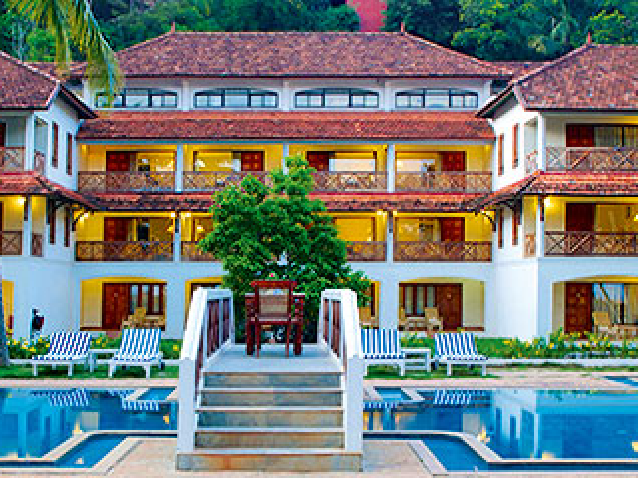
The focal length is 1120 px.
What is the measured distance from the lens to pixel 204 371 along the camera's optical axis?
10.6m

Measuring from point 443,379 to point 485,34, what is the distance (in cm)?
3194

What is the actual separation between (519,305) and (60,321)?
11.8 meters

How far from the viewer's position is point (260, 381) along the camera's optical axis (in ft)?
35.1

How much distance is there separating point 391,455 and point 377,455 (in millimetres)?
129

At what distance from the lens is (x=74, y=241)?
99.8 ft

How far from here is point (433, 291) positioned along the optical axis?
32295 millimetres

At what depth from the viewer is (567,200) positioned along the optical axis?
28.7 m

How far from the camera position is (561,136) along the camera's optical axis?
2873 centimetres

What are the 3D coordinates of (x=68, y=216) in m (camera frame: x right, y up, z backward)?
(-6.73, 0.62, -29.67)

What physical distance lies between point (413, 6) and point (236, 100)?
21148mm

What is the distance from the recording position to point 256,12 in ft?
167

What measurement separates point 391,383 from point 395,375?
1522 millimetres

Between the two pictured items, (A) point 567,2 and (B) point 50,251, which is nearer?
(B) point 50,251

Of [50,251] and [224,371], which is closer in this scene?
[224,371]

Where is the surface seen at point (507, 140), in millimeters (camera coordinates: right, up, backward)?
(5031, 2645, -30233)

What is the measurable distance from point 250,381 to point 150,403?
4.43 meters

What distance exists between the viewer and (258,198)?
2453 centimetres

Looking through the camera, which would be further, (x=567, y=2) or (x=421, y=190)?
(x=567, y=2)

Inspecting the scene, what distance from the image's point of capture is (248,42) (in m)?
35.8

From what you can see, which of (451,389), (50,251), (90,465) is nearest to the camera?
(90,465)

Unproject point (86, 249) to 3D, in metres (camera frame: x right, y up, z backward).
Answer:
(-6.37, -0.30, -30.30)

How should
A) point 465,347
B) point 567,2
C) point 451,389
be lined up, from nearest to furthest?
point 451,389, point 465,347, point 567,2
